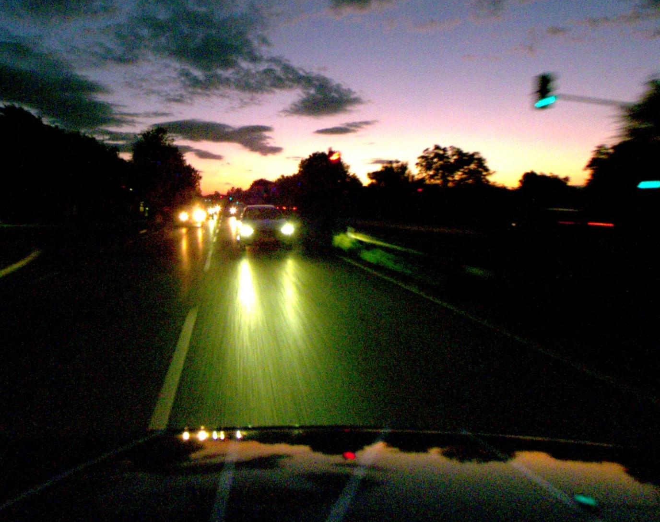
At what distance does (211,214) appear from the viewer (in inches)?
1776

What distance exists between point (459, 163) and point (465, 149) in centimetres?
282

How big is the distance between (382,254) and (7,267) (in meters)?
9.53

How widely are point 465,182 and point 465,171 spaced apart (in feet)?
5.09

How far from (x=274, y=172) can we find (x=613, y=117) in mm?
24893

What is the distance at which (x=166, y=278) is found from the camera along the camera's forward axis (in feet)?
30.9

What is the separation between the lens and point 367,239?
39.4 ft

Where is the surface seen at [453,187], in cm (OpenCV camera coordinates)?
(1863, -1179, 7309)

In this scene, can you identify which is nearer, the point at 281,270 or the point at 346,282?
the point at 346,282

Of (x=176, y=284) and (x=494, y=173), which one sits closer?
(x=176, y=284)

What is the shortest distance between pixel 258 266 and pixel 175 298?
3603 millimetres

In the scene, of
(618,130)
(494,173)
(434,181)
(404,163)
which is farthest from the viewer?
(434,181)

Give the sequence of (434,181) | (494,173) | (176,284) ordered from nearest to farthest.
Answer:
(176,284) → (494,173) → (434,181)

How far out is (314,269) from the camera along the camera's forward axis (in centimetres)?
1067

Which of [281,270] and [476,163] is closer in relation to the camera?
[281,270]

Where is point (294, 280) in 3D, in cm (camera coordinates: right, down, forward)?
(-77, 41, 907)

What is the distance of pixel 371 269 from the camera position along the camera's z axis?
10.2 metres

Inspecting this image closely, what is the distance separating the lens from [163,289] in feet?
26.9

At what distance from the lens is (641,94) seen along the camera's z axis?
23.6 metres

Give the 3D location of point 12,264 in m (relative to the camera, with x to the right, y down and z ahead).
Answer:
(-7.94, 0.18, 9.72)

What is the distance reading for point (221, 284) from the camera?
28.6 feet

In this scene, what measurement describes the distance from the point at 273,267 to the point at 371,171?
46.7m

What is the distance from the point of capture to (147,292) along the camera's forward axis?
26.4 ft
